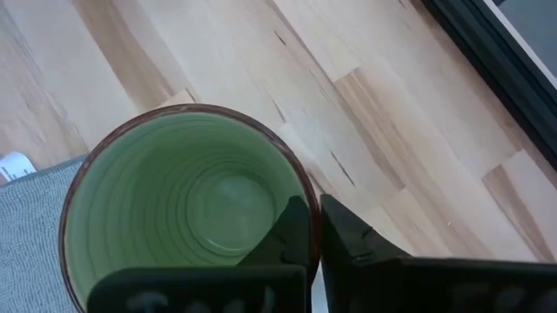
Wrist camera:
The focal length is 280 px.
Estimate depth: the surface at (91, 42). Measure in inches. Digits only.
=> 8.4
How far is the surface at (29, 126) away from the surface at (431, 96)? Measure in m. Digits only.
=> 0.297
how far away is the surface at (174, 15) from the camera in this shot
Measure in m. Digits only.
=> 0.217
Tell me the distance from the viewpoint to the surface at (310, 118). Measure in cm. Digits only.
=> 20.7
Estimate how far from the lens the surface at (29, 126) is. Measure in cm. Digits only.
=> 20.6
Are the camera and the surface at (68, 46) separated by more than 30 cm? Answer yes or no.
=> no
